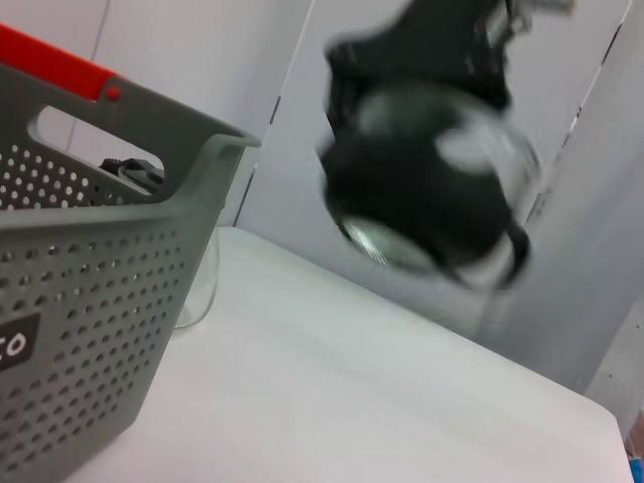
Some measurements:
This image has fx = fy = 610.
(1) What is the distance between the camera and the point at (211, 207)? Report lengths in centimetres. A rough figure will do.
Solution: approx. 33 centimetres
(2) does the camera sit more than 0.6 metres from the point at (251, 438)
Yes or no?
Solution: no
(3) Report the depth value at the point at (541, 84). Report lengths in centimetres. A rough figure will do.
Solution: approx. 81 centimetres
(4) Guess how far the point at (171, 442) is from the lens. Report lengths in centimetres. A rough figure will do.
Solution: approx. 38 centimetres
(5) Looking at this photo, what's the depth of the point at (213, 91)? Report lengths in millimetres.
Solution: approx. 738 millimetres
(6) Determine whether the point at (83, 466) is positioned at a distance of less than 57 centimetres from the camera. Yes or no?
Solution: yes
